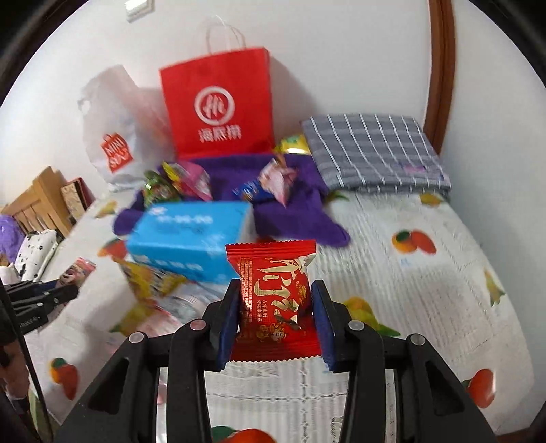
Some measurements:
the white wall at column 341, row 68 range from camera: 15.1 inches.
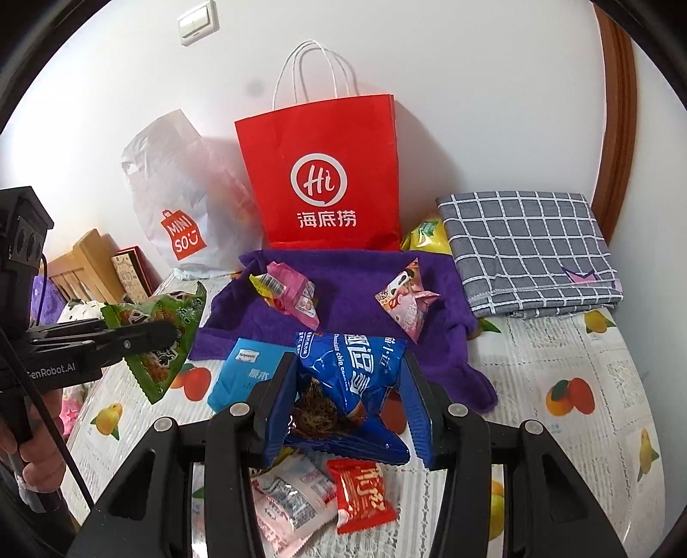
the blue chocolate chip cookie bag at column 351, row 378 range from camera: 4.1 inches.
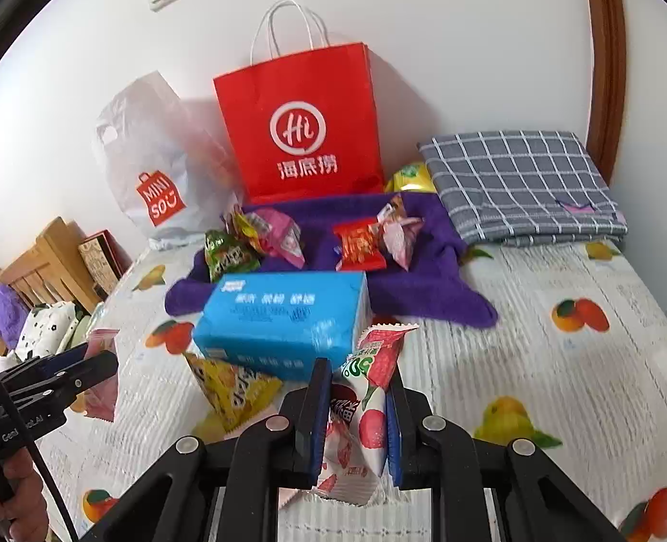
the yellow packet at column 230, row 388 range from camera: 8.6 inches.
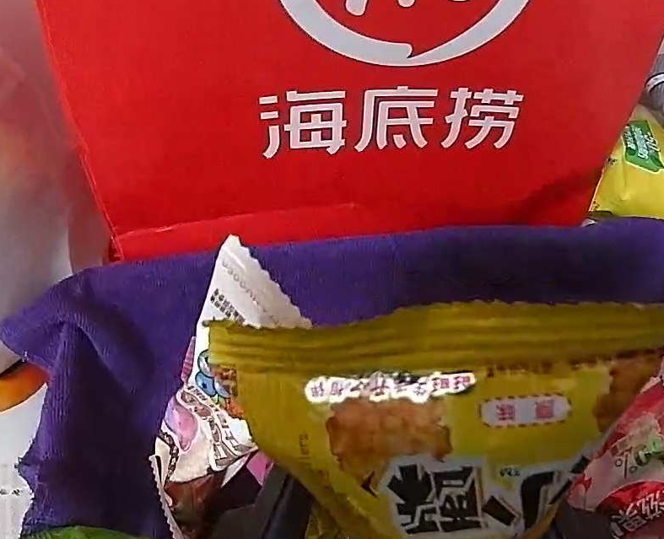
the point at column 216, row 439 range from camera: 5.4 inches.
